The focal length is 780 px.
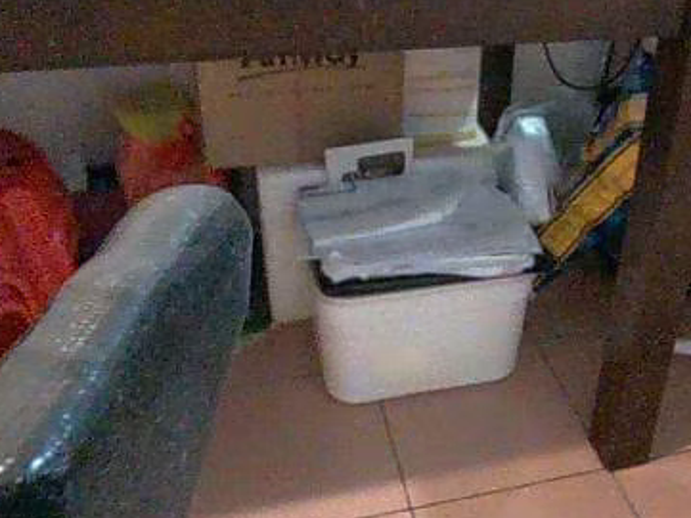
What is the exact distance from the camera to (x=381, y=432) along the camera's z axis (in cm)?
115.1

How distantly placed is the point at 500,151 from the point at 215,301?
121.0 cm

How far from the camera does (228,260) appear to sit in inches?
3.70

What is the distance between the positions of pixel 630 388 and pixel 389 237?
0.380 meters

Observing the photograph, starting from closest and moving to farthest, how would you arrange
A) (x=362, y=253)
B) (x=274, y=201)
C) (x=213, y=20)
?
(x=213, y=20), (x=362, y=253), (x=274, y=201)

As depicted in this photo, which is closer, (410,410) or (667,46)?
(667,46)

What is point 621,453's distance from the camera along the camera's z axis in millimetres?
1058

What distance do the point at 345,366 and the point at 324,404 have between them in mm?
89

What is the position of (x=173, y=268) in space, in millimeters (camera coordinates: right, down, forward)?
(-17, 1, 80)

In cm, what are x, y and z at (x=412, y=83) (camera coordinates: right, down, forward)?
(10.5, -27.8, 121.3)

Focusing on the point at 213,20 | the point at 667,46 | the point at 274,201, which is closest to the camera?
the point at 213,20

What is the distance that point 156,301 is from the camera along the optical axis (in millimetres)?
75

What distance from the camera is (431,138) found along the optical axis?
1.273 metres

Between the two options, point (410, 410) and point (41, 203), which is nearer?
point (41, 203)

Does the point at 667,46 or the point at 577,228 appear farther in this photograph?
the point at 577,228

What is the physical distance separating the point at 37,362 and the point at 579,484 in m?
1.079

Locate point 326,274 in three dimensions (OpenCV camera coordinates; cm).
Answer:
(-2.3, 1.9, 104.8)

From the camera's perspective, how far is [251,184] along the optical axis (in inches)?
48.95

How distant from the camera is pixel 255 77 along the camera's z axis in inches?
44.54

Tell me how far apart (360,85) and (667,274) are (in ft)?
1.771

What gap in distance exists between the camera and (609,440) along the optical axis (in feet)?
3.425

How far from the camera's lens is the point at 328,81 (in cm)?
115.8

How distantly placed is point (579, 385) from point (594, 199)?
29.5cm
